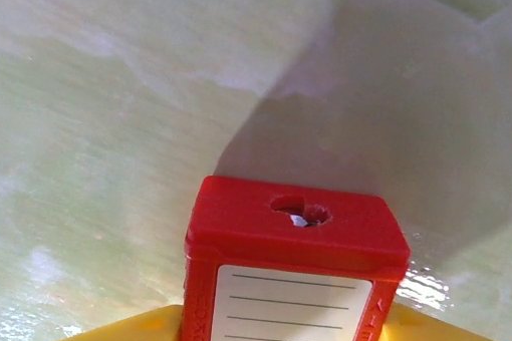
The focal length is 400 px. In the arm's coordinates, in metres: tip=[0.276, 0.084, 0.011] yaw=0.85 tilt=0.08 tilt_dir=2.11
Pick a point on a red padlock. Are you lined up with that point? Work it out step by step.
Red padlock: at (293, 287)
Where the gripper would land: (272, 298)
Error right in the picture ≈ 0.003 m
Error up in the picture ≈ 0.024 m
Picture right, in the arm's axes = (cos(yaw), sin(yaw)) = (cos(0.85), sin(0.85)) = (0.660, 0.751)
Picture up, in the arm's axes = (-sin(yaw), cos(yaw)) = (-0.751, 0.660)
Move = error right * picture right + error up * picture up = 0.003 * (0.660, 0.751) + 0.024 * (-0.751, 0.660) = (-0.016, 0.018) m
New position = tip + move = (0.276, 0.084) + (-0.016, 0.018) = (0.260, 0.102) m
Length of the move = sqrt((-0.016)^2 + 0.018^2) = 0.024 m
Lined up (within 0.02 m)? 0.024 >= 0.02, so no
